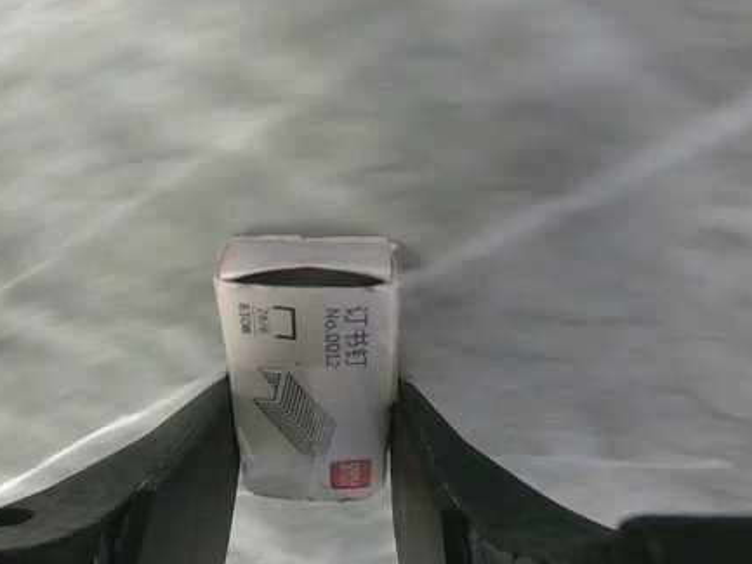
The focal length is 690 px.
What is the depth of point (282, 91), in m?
0.112
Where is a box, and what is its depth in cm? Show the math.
Pixel: (310, 306)
Opposite edges: (230, 368), (396, 368)
Size in the image = 396 - 230 = 166 px
Actual size ~ 3.1 cm
Distance = focal length * actual size / size in the image = 690 * 3.1 / 166 = 12.9 cm
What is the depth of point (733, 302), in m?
0.133
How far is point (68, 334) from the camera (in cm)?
14.3
